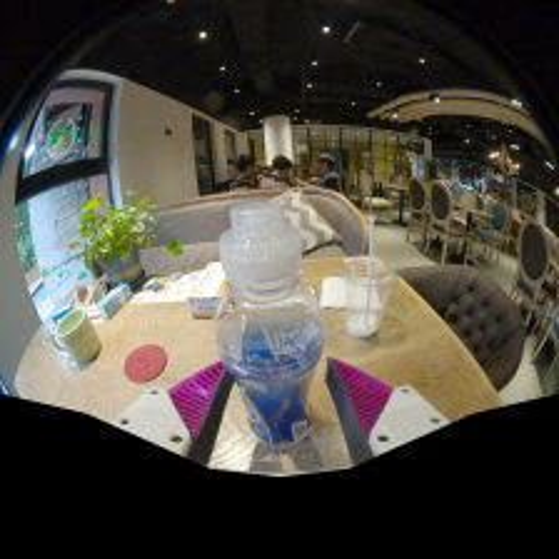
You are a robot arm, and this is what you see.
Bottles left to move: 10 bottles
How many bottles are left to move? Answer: 10 bottles
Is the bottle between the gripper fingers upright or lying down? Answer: The bottle is standing upright.
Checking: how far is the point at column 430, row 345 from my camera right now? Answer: 29.5 centimeters
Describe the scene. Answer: A gripper reaches over a wooden table in what looks like a café or restaurant. On the table are a plastic bottle, a cup with a straw, a mug and a potted plant. Behind it are a padded bench, more chairs and tables, and a few people seated in the background.
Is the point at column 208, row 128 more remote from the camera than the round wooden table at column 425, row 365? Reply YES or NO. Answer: YES
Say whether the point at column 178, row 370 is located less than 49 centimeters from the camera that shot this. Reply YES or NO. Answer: YES
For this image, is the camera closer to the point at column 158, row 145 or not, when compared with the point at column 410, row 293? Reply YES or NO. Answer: NO
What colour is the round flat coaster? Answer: Red
